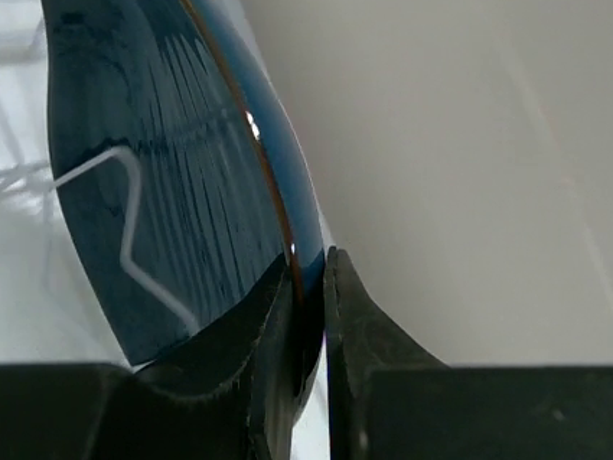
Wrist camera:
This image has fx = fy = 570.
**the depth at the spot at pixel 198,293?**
19.2 cm.

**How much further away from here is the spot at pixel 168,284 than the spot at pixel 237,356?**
11.9 cm.

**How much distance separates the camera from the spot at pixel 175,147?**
17.6 cm.

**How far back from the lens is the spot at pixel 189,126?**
16.7 cm.

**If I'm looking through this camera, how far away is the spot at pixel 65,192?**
23.0 cm.

